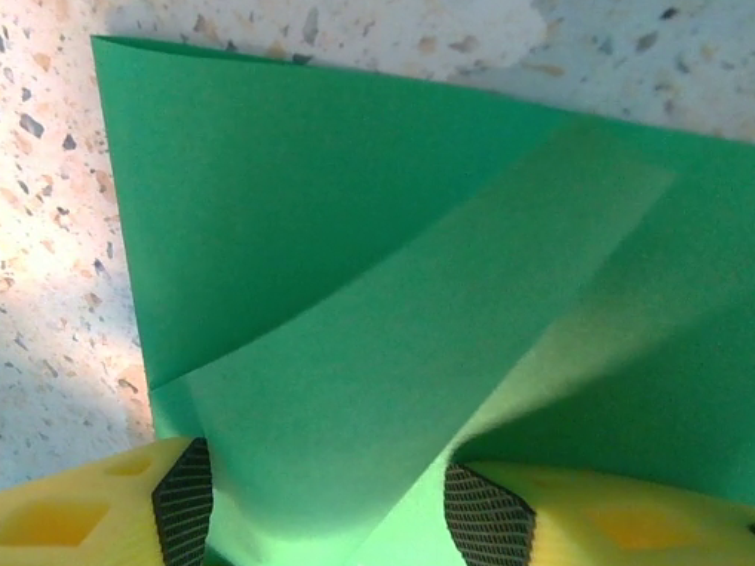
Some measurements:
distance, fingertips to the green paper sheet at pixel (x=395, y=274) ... 3.7 cm
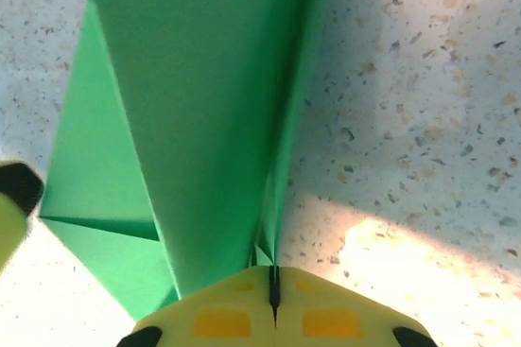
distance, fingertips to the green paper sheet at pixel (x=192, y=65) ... 5.7 cm
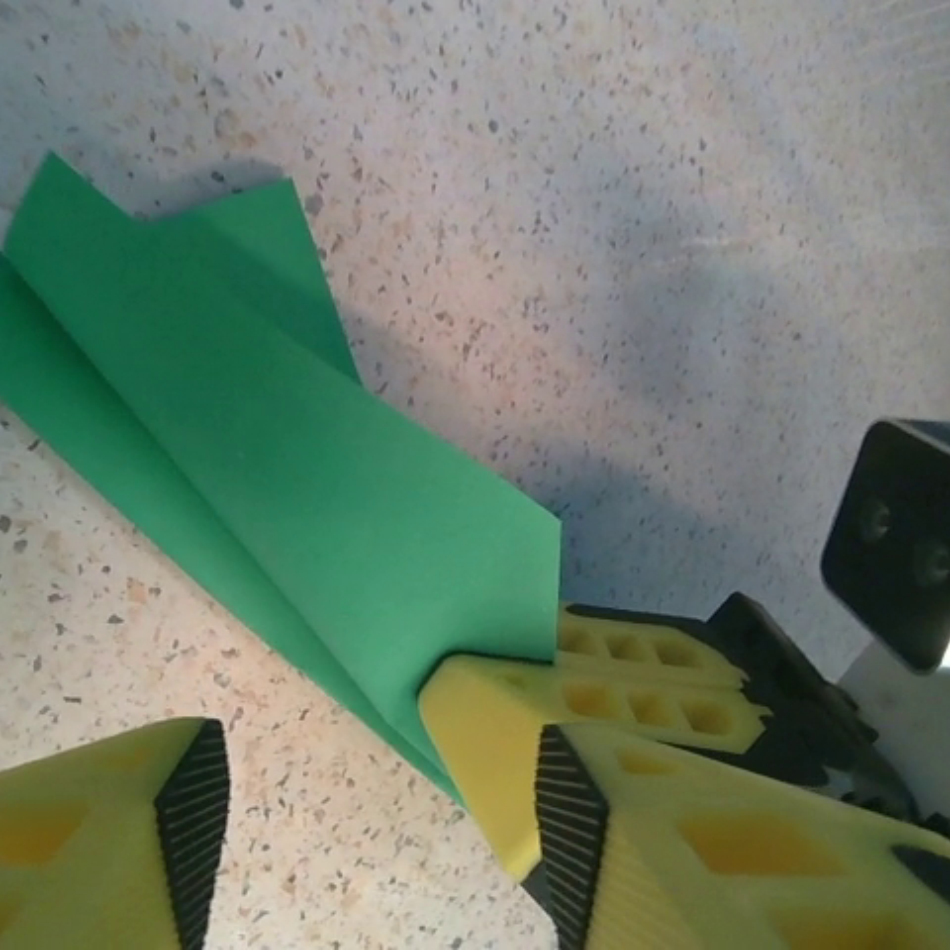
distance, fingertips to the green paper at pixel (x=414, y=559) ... 5.2 cm
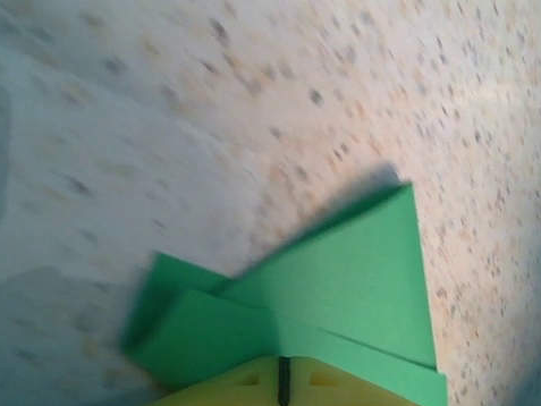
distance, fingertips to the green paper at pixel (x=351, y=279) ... 2.8 cm
